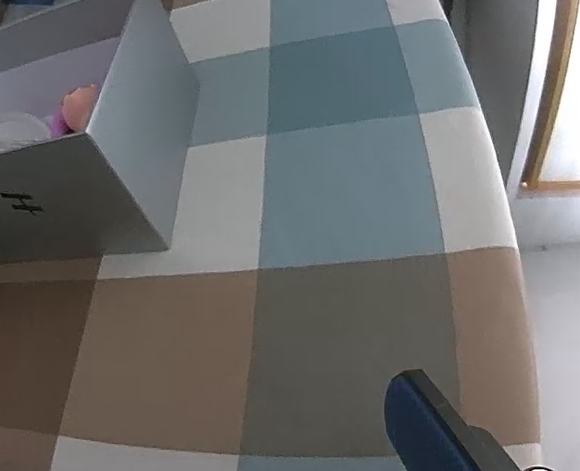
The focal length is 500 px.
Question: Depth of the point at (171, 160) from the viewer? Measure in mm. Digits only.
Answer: 191

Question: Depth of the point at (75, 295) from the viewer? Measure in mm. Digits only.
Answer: 179

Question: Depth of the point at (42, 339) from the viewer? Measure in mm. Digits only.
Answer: 170

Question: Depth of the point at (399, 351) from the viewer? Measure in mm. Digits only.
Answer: 146

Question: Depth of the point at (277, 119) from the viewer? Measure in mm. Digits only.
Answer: 209

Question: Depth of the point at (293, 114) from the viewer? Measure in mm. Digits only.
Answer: 208

